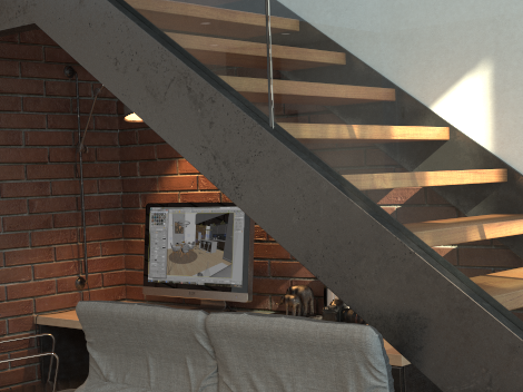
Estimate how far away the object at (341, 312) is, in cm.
417.6
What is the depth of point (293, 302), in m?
4.341
